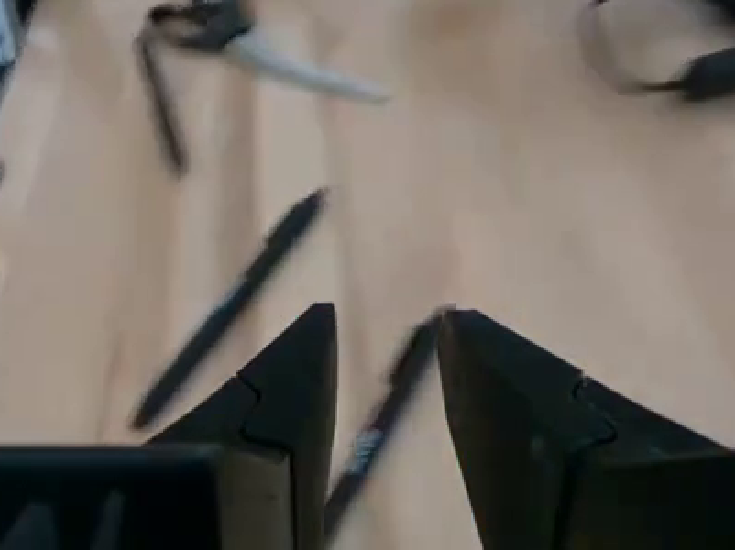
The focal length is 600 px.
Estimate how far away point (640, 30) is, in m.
0.35
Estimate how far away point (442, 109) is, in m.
0.34
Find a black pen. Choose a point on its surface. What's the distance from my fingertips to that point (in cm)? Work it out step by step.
Where the fingertips would meet: pixel (385, 324), depth ≈ 10.9 cm
Black pen: pixel (294, 226), depth ≈ 30.0 cm
Forward = object depth − fingertip depth = 30.0 − 10.9 = 19.1 cm
Right of the fingertips ≈ -2.7 cm
Down from the fingertips ≈ -1.7 cm
Total distance = √(forward² + right² + down²) = √(19.1² + (-2.7)² + (-1.7)²) = 19.4 cm
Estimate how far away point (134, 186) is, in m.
0.34
